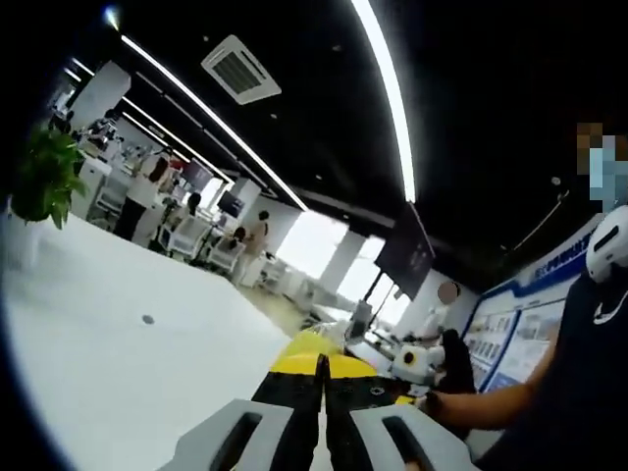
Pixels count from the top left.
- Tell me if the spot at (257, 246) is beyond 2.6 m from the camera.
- yes
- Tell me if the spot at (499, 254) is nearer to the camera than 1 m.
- no
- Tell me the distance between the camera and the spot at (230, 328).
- The spot at (230, 328) sits about 0.69 m away.
